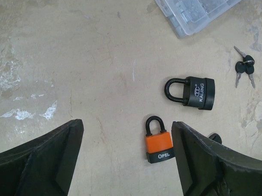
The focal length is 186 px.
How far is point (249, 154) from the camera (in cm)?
37.1
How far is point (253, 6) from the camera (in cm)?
39.9
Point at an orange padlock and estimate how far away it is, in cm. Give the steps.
Location: (158, 141)
Edges: (152, 115), (161, 161)
Size in the image = √((161 − 152)² + (161 − 115)²) = 47 px
True size ≈ 7.3 cm
Distance from the camera = focal length × true size ÷ size in the image = 186 × 7.3 ÷ 47 = 28.9 cm
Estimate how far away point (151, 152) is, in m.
0.292
